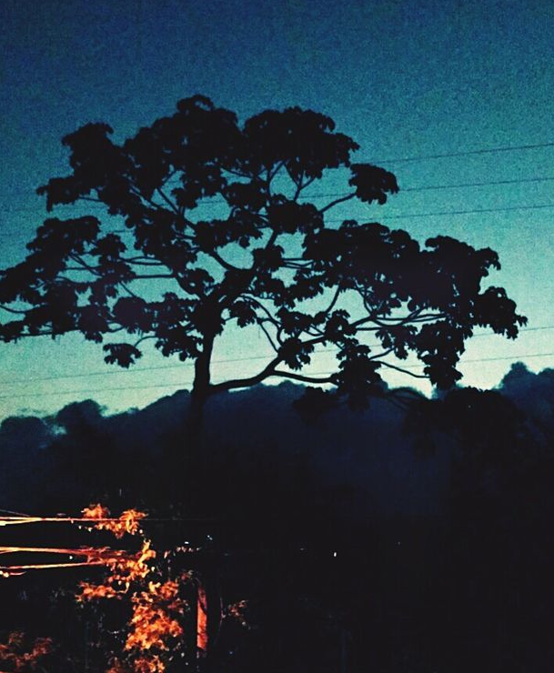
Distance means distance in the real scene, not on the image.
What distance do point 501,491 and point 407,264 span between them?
25.5 feet

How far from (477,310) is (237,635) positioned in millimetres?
7452

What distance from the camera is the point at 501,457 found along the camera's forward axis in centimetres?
1936

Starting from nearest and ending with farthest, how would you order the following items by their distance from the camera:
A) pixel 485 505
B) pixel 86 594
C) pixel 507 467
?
pixel 86 594 < pixel 507 467 < pixel 485 505

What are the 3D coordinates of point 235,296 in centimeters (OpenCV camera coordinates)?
(-78, -75, 1897)

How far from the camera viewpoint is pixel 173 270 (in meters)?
19.1

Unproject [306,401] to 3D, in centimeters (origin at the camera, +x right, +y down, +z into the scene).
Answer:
(56, 124, 1927)

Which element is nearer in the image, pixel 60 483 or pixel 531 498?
pixel 531 498

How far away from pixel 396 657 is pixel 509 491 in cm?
722

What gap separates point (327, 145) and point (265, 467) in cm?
868

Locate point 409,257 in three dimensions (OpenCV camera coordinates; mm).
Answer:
(2502, -1480, 19098)

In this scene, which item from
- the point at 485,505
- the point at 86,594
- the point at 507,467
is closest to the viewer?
the point at 86,594

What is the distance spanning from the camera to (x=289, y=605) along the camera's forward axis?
17410mm

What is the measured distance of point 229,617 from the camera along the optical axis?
56.2 ft

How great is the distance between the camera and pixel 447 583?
2231cm

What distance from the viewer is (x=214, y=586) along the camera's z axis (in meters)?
17.0

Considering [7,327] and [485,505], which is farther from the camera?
[485,505]

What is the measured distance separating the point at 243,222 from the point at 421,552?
9.27 meters

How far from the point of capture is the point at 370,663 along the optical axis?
60.9ft

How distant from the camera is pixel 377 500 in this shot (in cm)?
2799

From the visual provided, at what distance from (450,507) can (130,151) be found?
1212cm

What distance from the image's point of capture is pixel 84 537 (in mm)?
19706

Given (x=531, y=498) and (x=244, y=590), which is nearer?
(x=244, y=590)
